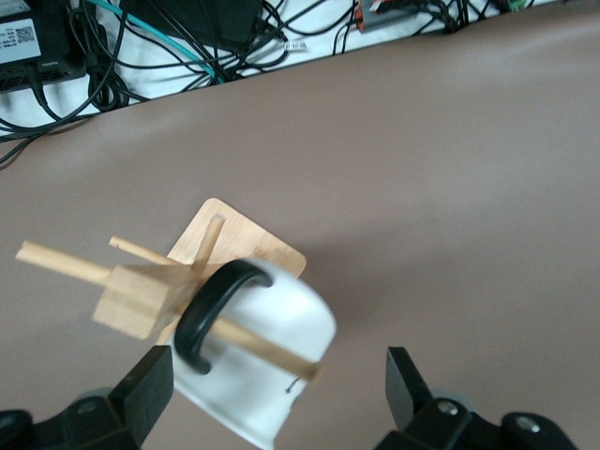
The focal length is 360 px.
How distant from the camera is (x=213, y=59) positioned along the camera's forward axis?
50.0cm

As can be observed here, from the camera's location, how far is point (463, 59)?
1.808 feet

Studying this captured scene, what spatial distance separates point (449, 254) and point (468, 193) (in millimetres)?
95

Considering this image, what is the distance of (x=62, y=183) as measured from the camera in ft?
1.60

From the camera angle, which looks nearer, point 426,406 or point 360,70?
point 426,406

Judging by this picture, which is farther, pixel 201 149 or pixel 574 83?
pixel 574 83

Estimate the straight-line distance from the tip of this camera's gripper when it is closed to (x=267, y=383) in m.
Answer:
0.04

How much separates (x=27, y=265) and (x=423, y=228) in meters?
0.54

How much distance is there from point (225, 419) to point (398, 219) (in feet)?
1.27

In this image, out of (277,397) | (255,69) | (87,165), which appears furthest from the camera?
(255,69)

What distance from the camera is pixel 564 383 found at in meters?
0.51

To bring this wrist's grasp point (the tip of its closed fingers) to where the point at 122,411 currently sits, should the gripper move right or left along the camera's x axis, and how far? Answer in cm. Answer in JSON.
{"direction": "left", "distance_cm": 4.6}

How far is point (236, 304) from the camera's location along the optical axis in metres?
0.21

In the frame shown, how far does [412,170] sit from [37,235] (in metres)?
0.52

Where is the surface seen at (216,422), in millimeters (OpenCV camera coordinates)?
(-114, 253, 472)

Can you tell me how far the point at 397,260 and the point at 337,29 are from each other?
1.172 ft

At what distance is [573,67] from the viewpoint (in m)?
0.56

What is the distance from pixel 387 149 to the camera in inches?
20.76

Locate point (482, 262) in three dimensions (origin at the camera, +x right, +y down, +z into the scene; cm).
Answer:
(25.9, 4.8, 52.2)

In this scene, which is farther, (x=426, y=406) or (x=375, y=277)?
(x=375, y=277)

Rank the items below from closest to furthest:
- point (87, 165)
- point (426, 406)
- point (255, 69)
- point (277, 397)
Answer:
1. point (426, 406)
2. point (277, 397)
3. point (87, 165)
4. point (255, 69)

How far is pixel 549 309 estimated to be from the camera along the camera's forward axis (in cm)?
52.2

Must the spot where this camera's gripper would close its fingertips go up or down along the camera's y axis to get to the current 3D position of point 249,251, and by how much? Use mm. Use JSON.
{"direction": "up", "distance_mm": 32}

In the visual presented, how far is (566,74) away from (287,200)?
480 mm

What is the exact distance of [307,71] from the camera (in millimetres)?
530

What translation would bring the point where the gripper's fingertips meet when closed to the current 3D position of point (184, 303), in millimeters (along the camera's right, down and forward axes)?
(-52, -23, 25)

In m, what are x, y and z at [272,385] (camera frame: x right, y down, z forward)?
(-0.017, 0.086, 0.199)
